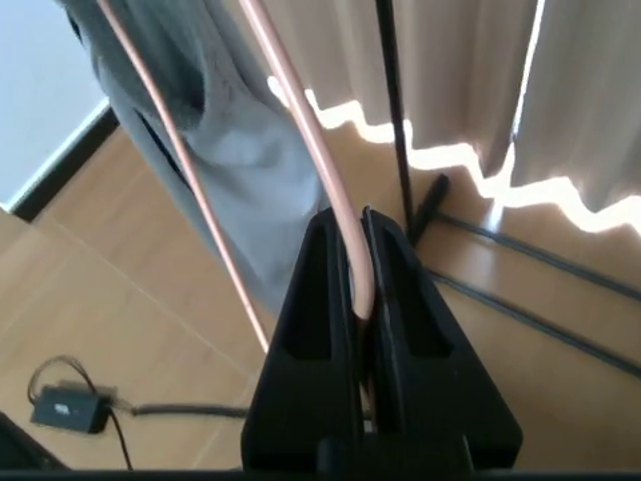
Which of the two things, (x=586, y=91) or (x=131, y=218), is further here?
(x=131, y=218)

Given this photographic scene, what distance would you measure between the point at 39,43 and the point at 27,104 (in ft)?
0.704

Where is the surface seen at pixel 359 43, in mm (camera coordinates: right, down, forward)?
(88, -434, 961)

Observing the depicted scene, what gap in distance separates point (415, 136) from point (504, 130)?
24.7cm

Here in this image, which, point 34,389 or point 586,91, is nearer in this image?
point 586,91

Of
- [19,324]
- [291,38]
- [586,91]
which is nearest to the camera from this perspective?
[586,91]

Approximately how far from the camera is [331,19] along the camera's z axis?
977mm

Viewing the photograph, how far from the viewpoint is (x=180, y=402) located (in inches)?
44.31

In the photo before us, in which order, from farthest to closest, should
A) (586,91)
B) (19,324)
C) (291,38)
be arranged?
1. (19,324)
2. (291,38)
3. (586,91)

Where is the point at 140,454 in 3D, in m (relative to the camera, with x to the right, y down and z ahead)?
(-0.452, 0.542, 1.092)

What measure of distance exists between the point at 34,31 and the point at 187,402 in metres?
1.330

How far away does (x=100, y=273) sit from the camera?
1370 millimetres

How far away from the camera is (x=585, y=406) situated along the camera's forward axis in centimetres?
89.4

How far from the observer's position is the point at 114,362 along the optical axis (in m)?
1.225

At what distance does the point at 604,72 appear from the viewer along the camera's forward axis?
767 millimetres

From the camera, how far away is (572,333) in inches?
37.64

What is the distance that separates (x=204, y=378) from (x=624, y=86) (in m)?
1.126

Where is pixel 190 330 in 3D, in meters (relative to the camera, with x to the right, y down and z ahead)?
(-0.360, 0.251, 1.210)

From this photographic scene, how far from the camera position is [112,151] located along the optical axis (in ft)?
5.196

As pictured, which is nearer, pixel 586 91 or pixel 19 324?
pixel 586 91

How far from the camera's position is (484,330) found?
1.013 metres

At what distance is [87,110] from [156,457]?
134.0cm

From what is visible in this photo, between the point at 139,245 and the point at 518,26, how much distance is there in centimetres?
117.7
